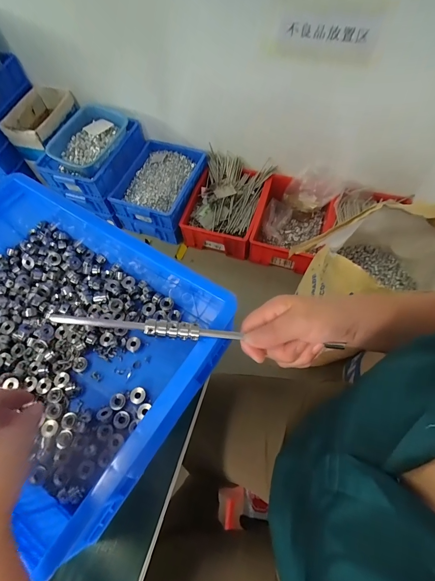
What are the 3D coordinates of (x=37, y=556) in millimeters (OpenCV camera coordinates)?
(-150, 221, 260)

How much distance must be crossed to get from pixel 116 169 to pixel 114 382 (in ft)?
4.257

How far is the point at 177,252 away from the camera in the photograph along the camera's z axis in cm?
150.0

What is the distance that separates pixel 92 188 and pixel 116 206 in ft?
0.398

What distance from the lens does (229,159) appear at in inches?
60.99

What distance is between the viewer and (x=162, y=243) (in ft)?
5.007

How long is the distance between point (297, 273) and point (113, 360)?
109.2 centimetres

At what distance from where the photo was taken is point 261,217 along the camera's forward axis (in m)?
1.384

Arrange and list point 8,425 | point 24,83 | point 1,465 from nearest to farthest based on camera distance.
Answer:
point 1,465 → point 8,425 → point 24,83

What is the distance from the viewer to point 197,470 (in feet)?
1.980

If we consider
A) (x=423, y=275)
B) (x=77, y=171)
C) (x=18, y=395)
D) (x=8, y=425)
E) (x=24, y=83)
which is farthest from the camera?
(x=24, y=83)

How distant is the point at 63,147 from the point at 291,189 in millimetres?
1069

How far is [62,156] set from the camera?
56.30 inches

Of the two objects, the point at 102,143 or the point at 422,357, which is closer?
the point at 422,357

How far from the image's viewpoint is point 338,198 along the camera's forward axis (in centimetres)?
131.4

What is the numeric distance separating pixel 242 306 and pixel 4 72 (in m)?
1.553

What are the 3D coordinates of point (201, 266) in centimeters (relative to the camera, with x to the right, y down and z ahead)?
(-7.8, -11.3, 148.0)

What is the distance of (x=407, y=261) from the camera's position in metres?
0.944

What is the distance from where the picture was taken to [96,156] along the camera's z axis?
55.62 inches

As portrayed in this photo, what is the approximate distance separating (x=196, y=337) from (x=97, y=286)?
0.222 metres

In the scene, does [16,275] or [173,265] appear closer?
[173,265]

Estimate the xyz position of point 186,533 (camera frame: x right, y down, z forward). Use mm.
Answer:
(-53, 421, 541)

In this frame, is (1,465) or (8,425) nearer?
(1,465)
